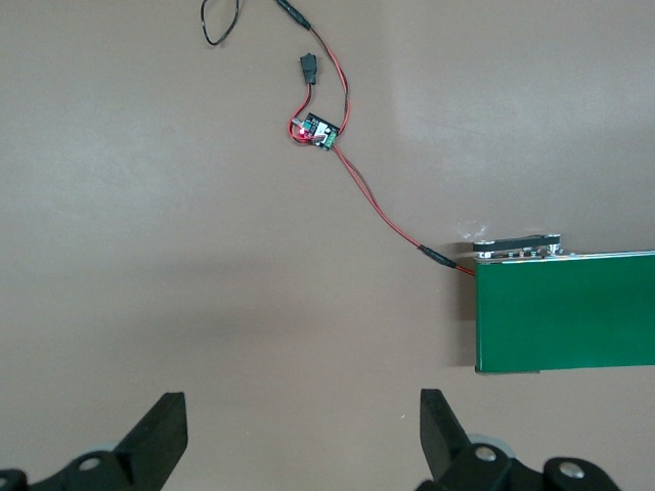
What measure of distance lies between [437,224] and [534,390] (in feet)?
0.97

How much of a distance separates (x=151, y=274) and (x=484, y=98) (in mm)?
544

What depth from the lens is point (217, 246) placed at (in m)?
0.59

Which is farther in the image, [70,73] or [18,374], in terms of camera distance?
[18,374]

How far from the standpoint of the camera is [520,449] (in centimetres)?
61.5

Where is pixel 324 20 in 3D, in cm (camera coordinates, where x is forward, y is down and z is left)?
(53.4, -31.1, 0.8)

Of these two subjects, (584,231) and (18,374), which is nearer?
(584,231)

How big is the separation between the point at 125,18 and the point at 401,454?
0.76 m

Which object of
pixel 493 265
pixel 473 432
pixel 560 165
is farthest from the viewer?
pixel 473 432

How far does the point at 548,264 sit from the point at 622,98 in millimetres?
253

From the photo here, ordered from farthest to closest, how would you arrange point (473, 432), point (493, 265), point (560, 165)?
1. point (473, 432)
2. point (560, 165)
3. point (493, 265)

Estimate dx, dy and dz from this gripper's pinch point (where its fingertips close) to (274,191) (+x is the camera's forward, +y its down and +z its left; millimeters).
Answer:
(409, -146, 70)

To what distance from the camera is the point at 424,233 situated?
0.57 metres

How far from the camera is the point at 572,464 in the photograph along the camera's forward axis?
0.317ft

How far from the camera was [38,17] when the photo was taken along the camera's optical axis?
0.55 meters

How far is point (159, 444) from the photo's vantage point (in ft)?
0.41

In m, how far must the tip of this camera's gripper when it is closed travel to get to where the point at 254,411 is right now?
0.51

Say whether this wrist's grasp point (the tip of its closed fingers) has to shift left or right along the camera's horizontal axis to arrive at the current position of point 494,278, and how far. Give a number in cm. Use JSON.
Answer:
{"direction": "right", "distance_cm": 22.1}

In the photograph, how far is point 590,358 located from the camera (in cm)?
50.9

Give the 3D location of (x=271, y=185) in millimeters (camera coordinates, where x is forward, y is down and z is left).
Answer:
(572, -93, 85)

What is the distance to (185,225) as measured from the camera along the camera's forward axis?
588 millimetres

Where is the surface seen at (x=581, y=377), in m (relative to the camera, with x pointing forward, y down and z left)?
(0.592, 0.193, -0.378)

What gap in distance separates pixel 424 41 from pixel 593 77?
0.23m

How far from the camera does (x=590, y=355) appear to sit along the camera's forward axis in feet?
1.67

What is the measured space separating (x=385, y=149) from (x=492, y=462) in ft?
1.63

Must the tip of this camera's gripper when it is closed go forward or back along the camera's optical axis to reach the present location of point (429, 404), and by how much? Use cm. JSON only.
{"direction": "back", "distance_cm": 2.7}
